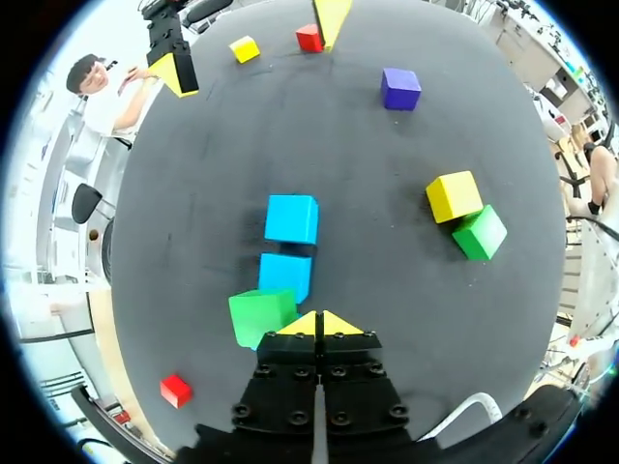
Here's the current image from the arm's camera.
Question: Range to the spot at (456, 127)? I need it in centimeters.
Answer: 14.8 cm

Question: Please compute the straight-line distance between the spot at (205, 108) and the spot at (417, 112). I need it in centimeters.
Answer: 24.8 cm

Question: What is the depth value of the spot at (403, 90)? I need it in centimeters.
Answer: 12.9 cm

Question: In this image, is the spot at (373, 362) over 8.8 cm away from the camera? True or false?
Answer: False

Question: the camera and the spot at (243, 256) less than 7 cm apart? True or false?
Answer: False

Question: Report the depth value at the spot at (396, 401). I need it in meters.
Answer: 0.043 m

